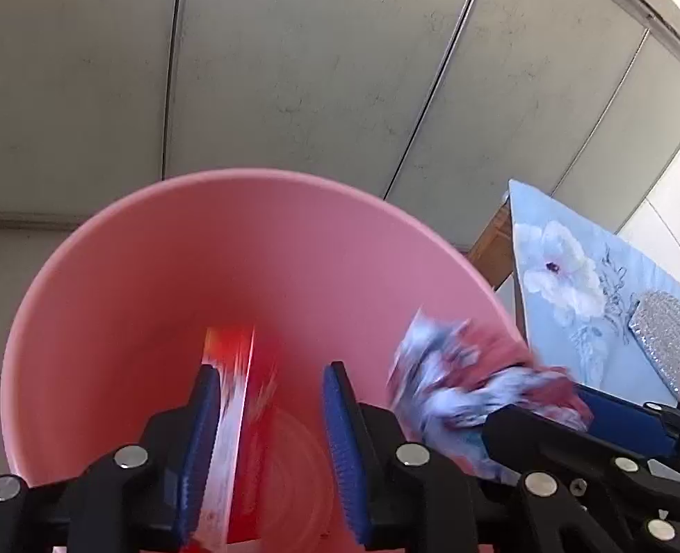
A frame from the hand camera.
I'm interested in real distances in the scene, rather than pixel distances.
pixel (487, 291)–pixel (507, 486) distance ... 144 mm.
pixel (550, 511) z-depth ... 63 mm.
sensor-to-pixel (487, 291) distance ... 212 mm.
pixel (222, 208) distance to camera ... 217 mm.
